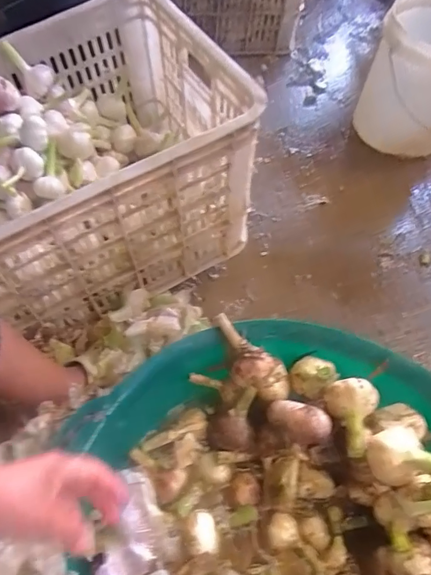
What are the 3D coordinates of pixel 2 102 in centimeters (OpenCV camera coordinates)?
(-31.9, -27.3, 61.6)

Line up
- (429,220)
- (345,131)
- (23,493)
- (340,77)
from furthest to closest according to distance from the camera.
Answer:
(340,77) → (345,131) → (429,220) → (23,493)

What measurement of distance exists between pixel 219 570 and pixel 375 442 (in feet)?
0.797

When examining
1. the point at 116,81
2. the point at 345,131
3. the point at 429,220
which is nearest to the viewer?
the point at 116,81

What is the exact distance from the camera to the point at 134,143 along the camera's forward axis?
75.2cm

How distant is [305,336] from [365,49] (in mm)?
1019

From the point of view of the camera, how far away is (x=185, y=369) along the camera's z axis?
0.556m

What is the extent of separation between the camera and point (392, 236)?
885mm

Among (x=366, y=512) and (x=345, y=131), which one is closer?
(x=366, y=512)

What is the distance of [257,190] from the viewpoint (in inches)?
36.80

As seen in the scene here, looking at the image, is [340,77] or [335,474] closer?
[335,474]

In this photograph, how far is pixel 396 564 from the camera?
468 mm

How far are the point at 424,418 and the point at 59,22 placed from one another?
2.459 ft

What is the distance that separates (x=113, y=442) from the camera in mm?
531

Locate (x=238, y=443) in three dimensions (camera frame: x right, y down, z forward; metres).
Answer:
(0.027, 0.209, 0.545)

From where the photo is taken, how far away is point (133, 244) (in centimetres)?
61.2

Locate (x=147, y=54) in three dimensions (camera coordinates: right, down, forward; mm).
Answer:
(-130, -423, 800)

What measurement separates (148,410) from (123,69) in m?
0.593

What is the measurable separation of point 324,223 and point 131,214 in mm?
483

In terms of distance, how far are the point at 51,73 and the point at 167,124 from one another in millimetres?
242

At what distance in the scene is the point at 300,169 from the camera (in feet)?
3.198

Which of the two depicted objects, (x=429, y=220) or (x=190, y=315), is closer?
(x=190, y=315)

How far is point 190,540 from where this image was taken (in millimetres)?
495
